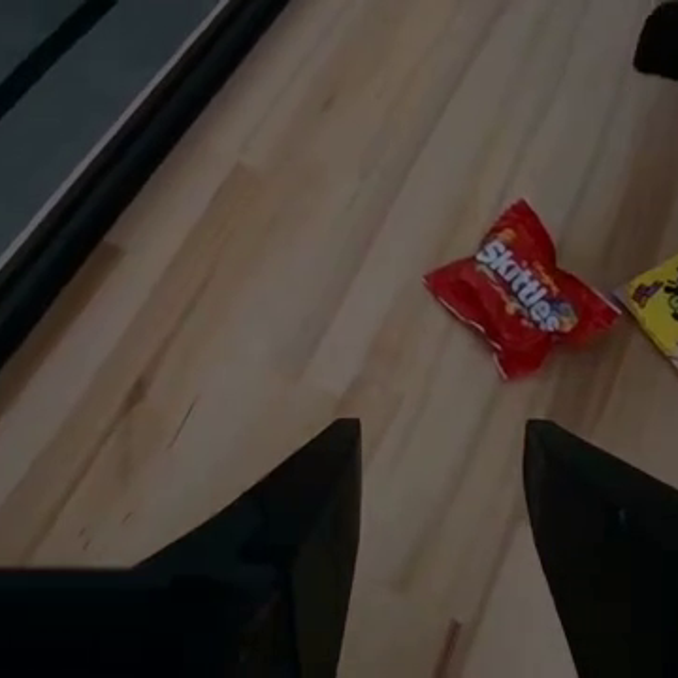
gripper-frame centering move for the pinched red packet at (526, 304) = 5 centimeters to the right and 3 centimeters down
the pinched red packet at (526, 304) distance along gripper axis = 20 centimeters
